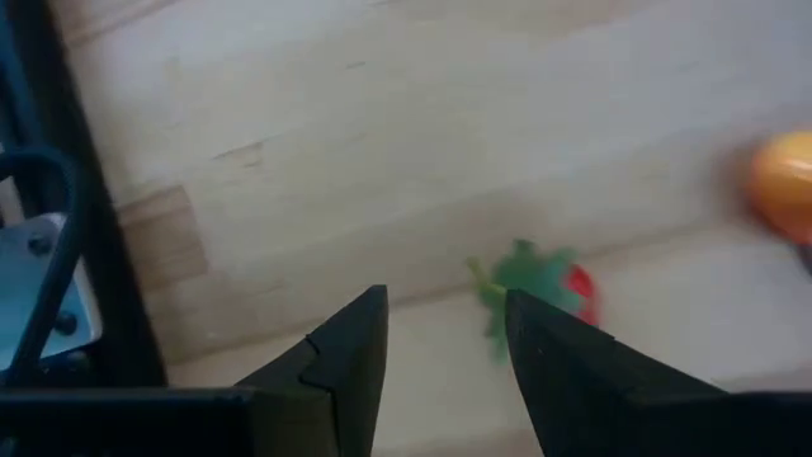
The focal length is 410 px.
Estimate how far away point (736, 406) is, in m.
0.040
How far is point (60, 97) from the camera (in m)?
0.162
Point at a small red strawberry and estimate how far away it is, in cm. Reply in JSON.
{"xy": [551, 282], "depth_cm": 15.0}
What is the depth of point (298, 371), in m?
0.062
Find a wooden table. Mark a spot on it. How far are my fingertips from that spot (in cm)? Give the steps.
Where the fingertips would meet: at (447, 304), depth ≈ 11.0 cm
Wooden table: at (379, 151), depth ≈ 15.6 cm
Ahead = object depth - fingertip depth = 15.6 - 11.0 = 4.6 cm
Right of the fingertips ≈ -2.1 cm
Down from the fingertips ≈ -5.0 cm
Straight-line distance = sqrt(ahead^2 + right^2 + down^2) = sqrt(4.6^2 + (-2.1)^2 + (-5.0)^2) = 7.1 cm
